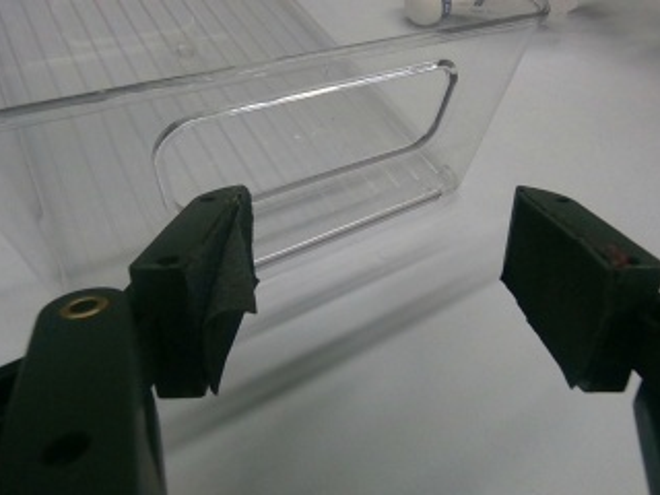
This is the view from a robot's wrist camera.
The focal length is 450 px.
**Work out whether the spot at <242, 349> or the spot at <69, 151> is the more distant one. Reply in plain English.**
As for the spot at <242, 349> and the spot at <69, 151>, the farther away is the spot at <242, 349>.

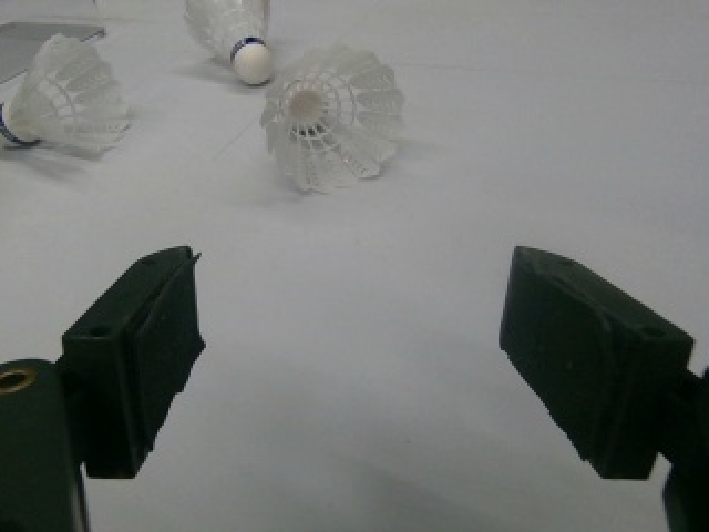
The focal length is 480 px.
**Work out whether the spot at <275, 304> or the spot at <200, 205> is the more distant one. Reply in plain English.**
As for the spot at <275, 304> and the spot at <200, 205>, the farther away is the spot at <200, 205>.

